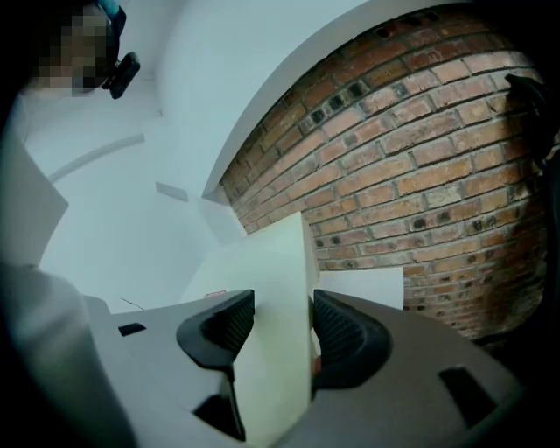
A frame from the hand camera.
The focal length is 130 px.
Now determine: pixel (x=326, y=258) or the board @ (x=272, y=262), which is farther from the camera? Pixel (x=326, y=258).
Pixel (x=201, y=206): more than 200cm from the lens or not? Nope.
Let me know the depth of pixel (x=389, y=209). 34cm.
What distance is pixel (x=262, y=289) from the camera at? 12cm.
